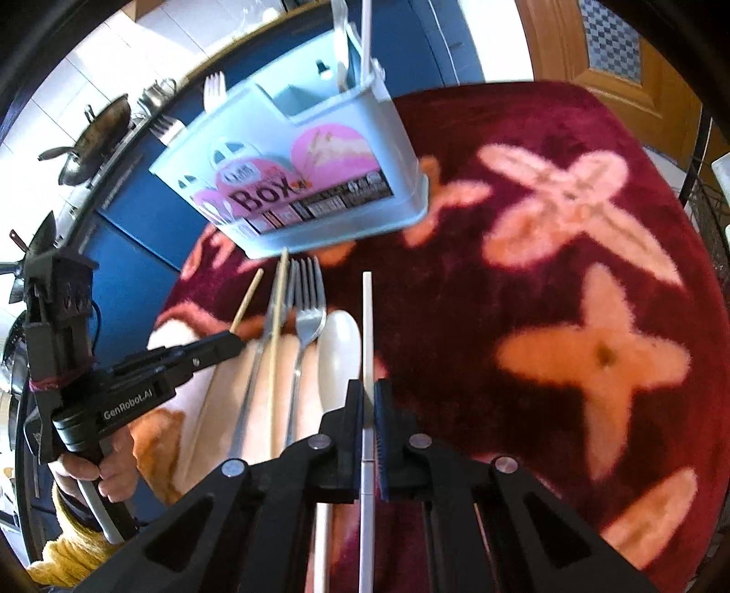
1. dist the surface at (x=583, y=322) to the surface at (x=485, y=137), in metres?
0.193 metres
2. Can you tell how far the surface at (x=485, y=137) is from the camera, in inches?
7.9 inches
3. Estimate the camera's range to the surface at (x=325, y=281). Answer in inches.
7.7 inches
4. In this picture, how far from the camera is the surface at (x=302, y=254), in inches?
8.9 inches
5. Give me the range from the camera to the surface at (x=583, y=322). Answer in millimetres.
107 millimetres
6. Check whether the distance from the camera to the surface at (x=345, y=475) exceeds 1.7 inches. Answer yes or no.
yes
